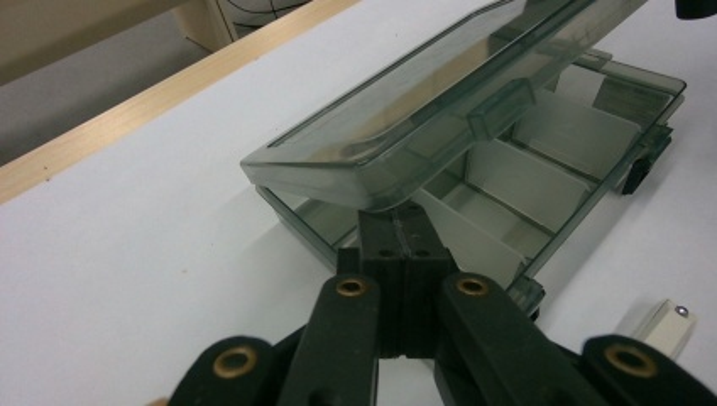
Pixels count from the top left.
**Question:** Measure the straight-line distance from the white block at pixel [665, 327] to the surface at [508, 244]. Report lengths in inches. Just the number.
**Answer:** 2.8

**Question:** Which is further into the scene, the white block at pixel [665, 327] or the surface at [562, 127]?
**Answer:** surface at [562, 127]

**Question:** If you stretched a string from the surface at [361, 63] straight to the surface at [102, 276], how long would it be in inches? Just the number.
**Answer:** 9.9

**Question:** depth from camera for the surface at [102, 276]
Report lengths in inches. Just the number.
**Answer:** 8.6

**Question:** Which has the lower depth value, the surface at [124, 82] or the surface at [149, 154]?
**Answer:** surface at [149, 154]

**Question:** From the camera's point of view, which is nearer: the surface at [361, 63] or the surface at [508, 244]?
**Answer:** surface at [508, 244]

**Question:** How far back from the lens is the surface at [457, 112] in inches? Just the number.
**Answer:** 3.9

